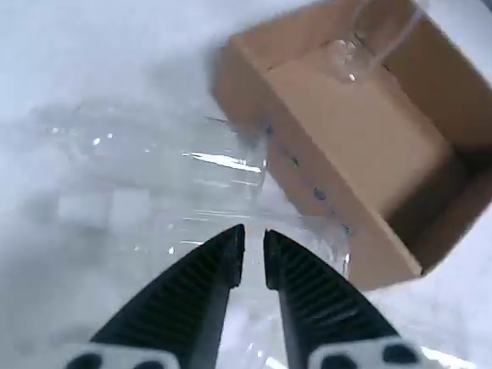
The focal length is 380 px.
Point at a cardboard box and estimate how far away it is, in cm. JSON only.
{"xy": [475, 141], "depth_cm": 30.1}
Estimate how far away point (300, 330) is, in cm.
8.8
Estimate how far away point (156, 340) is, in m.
0.082
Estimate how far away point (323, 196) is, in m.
0.224
